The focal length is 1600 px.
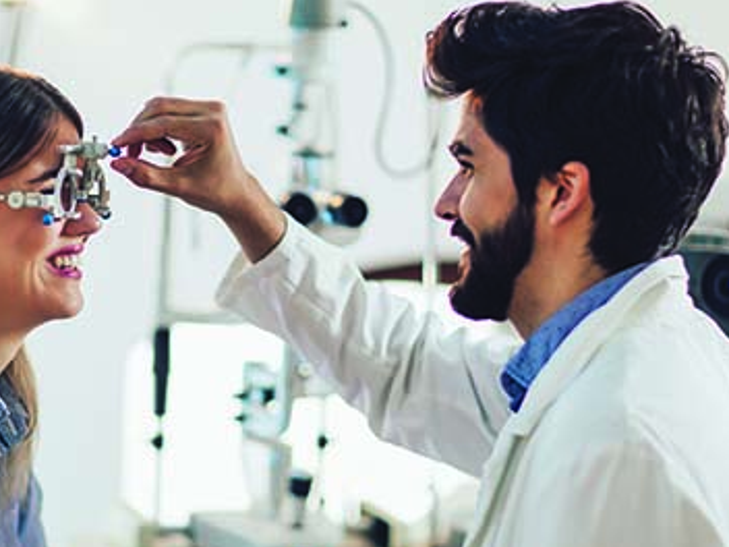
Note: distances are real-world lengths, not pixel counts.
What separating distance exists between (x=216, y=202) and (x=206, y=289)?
138 centimetres

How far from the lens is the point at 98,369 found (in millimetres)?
3128

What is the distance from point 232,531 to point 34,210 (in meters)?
1.01

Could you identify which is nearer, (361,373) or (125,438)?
(361,373)

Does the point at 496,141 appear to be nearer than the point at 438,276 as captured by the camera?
Yes

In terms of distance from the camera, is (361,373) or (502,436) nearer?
(502,436)

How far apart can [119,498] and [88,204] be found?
1.56 metres

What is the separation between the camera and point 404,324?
79.4 inches

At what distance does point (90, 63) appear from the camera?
306 cm

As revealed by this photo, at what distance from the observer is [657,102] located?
151 centimetres

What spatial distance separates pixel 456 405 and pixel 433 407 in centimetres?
3

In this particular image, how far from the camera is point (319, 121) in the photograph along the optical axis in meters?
2.57

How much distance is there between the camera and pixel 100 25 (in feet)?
10.1

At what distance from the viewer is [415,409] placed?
1984mm

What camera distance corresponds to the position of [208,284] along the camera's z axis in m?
3.20

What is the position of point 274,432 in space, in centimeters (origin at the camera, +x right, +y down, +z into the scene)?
(-14, 26, 258)

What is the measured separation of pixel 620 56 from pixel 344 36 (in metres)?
1.77

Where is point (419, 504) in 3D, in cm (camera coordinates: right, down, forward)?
(10, 42, 289)

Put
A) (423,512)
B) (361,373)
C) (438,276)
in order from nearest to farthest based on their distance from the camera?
(361,373)
(423,512)
(438,276)

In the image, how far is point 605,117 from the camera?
4.97 ft

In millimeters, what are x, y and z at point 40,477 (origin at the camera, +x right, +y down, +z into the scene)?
(-631, 397, 3090)

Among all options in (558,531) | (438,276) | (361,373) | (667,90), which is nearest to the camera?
(558,531)

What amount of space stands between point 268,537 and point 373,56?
3.81 feet
